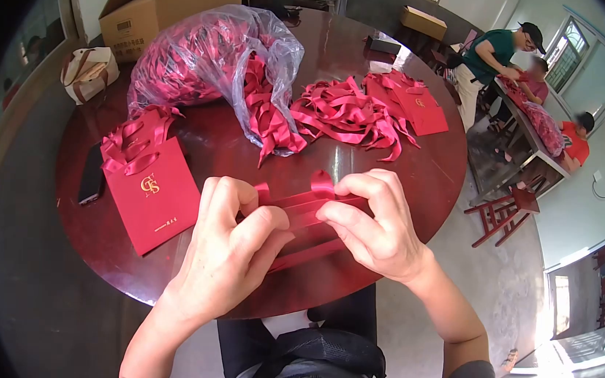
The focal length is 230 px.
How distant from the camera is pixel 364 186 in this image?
17.1 cm

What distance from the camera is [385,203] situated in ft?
0.550

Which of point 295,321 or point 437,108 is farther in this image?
point 295,321

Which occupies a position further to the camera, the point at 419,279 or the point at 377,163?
the point at 377,163

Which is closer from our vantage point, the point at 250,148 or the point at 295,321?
the point at 250,148

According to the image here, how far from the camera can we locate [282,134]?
38.1 cm

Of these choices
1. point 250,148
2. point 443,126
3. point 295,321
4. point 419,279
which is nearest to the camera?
point 419,279

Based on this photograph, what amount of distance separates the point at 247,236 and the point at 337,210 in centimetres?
7.6

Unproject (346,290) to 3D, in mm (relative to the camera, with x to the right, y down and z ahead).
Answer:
(60, 142, 290)

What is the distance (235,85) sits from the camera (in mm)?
339

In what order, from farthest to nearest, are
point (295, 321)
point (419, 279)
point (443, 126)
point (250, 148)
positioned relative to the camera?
point (295, 321), point (443, 126), point (250, 148), point (419, 279)

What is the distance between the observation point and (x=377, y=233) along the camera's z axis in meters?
0.171

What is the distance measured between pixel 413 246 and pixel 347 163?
23.6 centimetres

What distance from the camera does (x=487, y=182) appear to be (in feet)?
4.458

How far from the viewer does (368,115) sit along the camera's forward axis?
0.421 meters

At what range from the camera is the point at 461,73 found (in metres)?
1.126

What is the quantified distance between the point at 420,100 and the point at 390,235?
1.628 feet

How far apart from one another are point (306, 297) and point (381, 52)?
34.09 inches

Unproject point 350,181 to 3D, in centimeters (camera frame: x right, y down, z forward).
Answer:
(3.8, -0.6, 18.0)

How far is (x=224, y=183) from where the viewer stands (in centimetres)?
14.8

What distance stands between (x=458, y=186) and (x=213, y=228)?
49.2cm

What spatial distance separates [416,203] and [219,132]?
0.432 m

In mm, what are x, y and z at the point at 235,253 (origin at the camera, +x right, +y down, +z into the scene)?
(-46, 43, 143)
